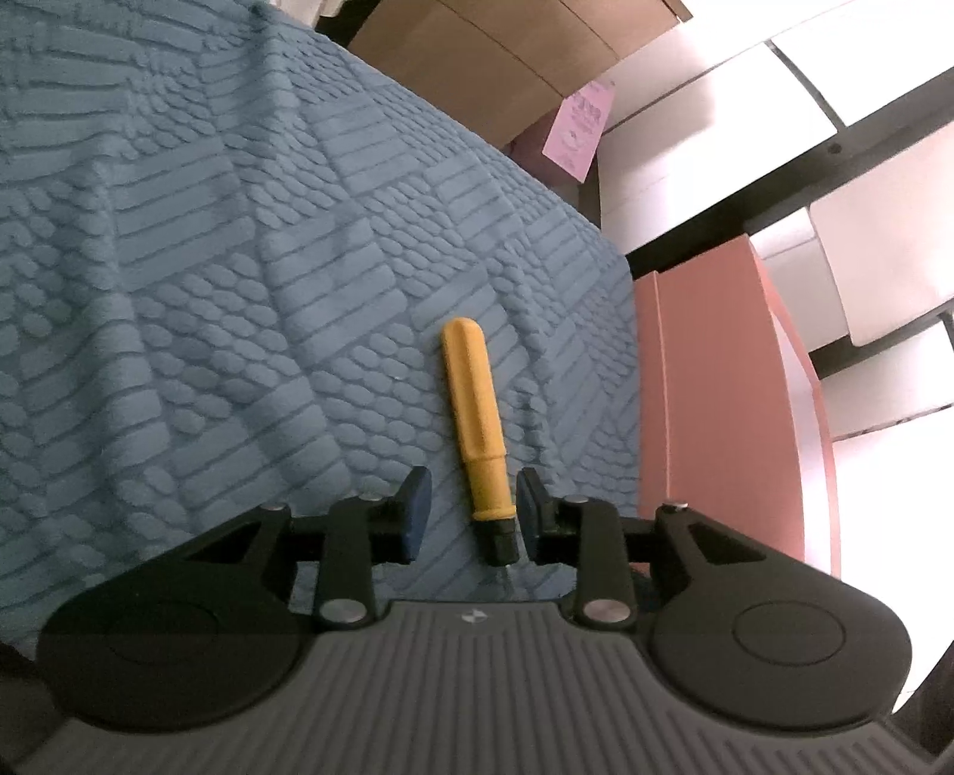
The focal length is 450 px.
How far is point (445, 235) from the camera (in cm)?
24.2
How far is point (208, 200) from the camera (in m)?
0.16
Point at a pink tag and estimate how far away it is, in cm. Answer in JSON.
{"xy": [571, 143], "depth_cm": 100.3}
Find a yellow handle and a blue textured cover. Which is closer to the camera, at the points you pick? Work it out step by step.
Yellow handle: pixel (462, 337), depth ≈ 21.0 cm
Blue textured cover: pixel (243, 232), depth ≈ 16.8 cm
Comparison: 16.8 < 21.0
Answer: blue textured cover
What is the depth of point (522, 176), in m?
0.31
